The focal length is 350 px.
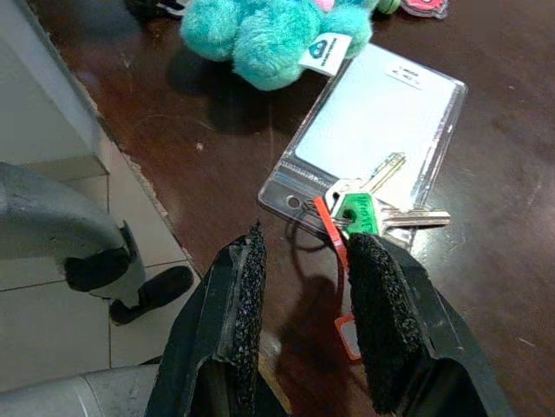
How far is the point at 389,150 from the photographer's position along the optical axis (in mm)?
161

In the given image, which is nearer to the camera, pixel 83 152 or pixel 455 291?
pixel 455 291

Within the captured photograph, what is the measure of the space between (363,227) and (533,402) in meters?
0.086

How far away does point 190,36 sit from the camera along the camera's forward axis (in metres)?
0.151

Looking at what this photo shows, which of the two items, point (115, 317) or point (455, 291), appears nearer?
point (455, 291)

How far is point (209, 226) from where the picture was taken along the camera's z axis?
0.142 metres

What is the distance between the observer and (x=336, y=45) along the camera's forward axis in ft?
0.463

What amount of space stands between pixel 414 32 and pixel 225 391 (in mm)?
207

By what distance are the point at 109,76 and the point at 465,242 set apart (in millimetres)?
181

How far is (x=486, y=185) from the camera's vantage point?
0.159m

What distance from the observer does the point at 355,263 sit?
0.354 feet

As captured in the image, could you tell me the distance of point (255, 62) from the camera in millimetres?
139

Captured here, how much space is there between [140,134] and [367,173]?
10.4 centimetres

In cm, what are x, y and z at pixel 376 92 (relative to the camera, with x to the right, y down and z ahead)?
(5.0, -5.6, 17.5)

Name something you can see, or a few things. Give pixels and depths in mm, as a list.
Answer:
- keys (375,211): 141 mm

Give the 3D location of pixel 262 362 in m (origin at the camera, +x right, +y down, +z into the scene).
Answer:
(-0.005, 0.056, 0.123)

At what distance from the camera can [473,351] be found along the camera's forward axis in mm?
67

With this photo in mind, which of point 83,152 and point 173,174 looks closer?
point 173,174
